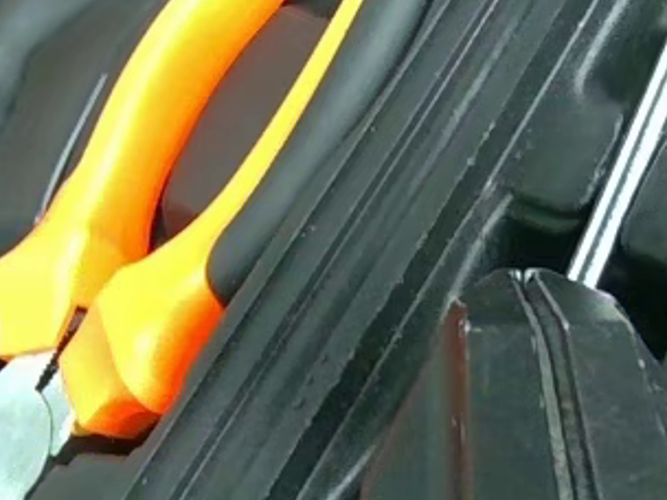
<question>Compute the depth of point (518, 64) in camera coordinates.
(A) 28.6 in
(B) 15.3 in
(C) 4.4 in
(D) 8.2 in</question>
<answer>C</answer>
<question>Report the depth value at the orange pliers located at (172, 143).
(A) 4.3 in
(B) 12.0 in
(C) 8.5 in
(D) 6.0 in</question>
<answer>D</answer>
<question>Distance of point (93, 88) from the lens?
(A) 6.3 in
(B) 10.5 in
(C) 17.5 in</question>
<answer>A</answer>
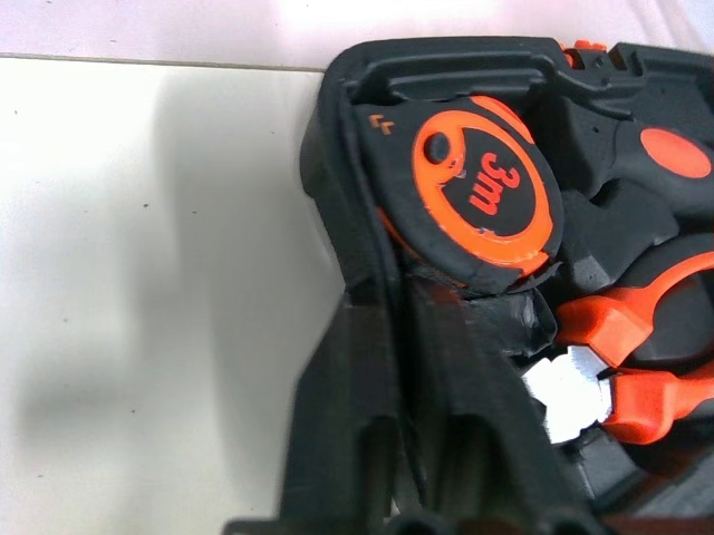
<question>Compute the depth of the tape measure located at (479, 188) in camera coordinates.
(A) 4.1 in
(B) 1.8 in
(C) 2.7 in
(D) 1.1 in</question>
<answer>A</answer>
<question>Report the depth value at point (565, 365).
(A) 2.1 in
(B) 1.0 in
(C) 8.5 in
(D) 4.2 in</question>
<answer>D</answer>
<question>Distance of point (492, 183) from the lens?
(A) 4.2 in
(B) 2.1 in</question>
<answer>A</answer>
